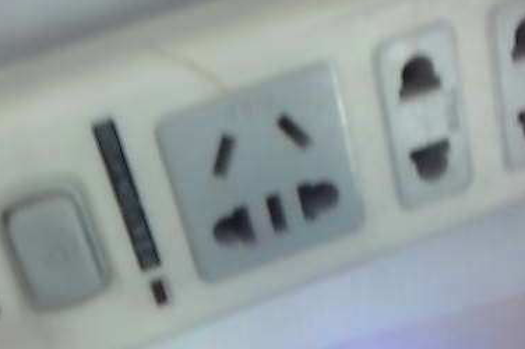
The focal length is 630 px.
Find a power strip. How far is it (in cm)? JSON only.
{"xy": [34, 218], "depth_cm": 10.9}
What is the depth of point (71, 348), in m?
0.118
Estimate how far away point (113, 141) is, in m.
0.108
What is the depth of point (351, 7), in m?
0.111
